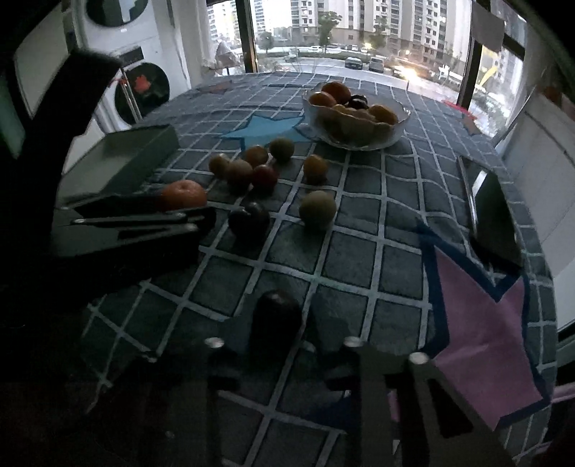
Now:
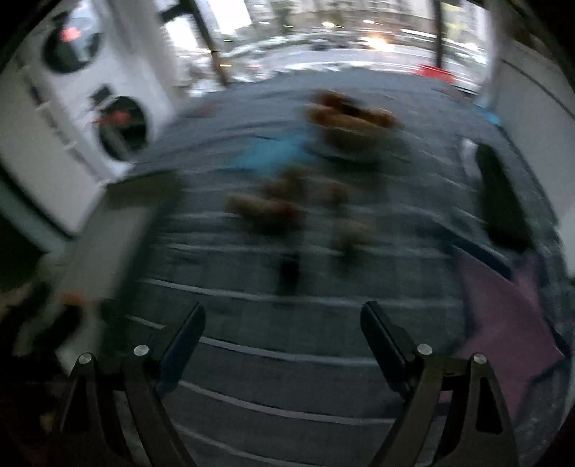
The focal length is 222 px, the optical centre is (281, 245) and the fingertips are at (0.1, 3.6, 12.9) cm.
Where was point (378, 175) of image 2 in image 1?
[369, 169]
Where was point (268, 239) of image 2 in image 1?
[237, 200]
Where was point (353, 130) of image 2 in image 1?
[351, 117]
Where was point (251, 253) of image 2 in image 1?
[216, 208]
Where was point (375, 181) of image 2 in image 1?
[364, 172]
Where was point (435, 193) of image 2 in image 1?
[425, 196]
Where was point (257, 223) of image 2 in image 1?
[230, 184]
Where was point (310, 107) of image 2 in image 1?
[316, 93]
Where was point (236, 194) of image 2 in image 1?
[218, 156]
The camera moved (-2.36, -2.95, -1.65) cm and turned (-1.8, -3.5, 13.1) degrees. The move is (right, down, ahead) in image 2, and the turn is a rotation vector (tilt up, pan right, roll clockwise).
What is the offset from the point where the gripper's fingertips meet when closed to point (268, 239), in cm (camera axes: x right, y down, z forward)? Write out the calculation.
Same point in image 1: (237, 200)
Lens distortion: small
Without the rotation = (237, 200) rotated by (1.8, 3.5, -13.1) degrees = (241, 203)
Disparity in y = 203 - 239 = -36 px
Pixels from centre = 203 - 245 = -42 px
Depth = (focal length × move down - pixels from centre × move ahead) / disparity = (222 × (-2.95) - (-42) × (-1.65)) / (-36) = (-654.9 - 69.3) / (-36) = -724.2 / (-36) = 20.1 cm
Right of the camera = (x - centre x) × depth / focal length = (268 - 281) × 20.1 / 222 = -1.2 cm
Down from the camera = (y - centre y) × depth / focal length = (239 - 245) × 20.1 / 222 = -0.5 cm
From the fingertips = (right, down, depth) - fingertips = (-1.2, -0.5, 20.1) - (0.1, 3.6, 12.9) = (-1.3, -4.1, 7.2) cm
Is that point where the fingertips would close? no
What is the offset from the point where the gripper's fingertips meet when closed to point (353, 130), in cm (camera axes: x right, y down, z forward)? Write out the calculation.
Same point in image 1: (351, 117)
Lens distortion: too large to triangulate
Depth ≈ 18.7 cm
Right of the camera ≈ 7.0 cm
Down from the camera ≈ -11.3 cm
From the fingertips = (right, down, depth) - fingertips = (7.0, -11.3, 18.7) - (0.1, 3.6, 12.9) = (6.9, -14.9, 5.8) cm
Is that point where the fingertips would close? no
